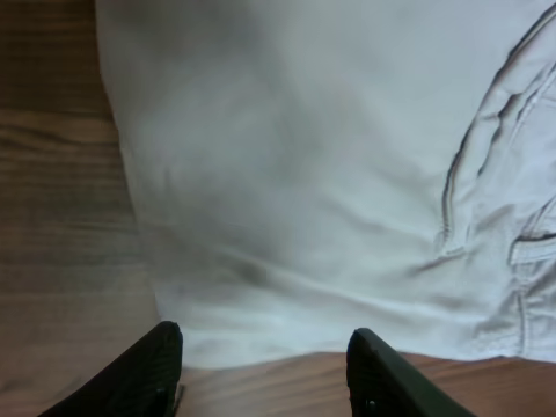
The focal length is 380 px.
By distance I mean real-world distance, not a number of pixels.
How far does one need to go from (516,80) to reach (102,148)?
21.3cm

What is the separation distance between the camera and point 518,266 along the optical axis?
0.266 meters

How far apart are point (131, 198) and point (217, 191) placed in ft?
0.138

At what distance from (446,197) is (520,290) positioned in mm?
114

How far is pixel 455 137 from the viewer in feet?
0.683

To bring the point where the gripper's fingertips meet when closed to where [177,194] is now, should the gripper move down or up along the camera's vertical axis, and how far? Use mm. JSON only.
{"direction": "up", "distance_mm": 41}

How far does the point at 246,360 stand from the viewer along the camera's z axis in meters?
0.252

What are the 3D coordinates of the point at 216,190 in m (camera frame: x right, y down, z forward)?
(-0.032, -0.009, 0.190)

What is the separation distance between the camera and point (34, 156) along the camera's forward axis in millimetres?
164

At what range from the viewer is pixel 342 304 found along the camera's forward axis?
9.64 inches

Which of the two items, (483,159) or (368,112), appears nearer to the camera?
(368,112)

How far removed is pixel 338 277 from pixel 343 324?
4.0cm

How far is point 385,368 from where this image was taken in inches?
2.73

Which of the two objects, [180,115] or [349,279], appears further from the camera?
[349,279]

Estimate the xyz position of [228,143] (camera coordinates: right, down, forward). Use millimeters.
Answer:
(-24, -31, 180)

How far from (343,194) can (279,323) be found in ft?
0.308

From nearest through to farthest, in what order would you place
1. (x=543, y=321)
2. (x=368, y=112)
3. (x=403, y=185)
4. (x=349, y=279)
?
(x=368, y=112), (x=403, y=185), (x=349, y=279), (x=543, y=321)

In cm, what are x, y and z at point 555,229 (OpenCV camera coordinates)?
(18.7, 1.4, 25.6)

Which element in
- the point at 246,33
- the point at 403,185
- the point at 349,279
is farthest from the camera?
the point at 349,279

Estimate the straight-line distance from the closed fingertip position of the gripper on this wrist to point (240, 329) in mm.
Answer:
149

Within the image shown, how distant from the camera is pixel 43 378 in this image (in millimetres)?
223

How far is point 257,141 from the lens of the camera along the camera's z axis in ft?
0.600

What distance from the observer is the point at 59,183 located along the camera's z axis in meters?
0.172

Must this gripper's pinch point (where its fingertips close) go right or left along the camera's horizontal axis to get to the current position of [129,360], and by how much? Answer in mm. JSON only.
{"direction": "left", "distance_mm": 24}

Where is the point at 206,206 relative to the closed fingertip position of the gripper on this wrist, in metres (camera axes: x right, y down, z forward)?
(-0.033, -0.035, 0.098)

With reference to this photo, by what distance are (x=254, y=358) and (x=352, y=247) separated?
103 millimetres

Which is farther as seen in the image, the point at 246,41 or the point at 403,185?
the point at 403,185
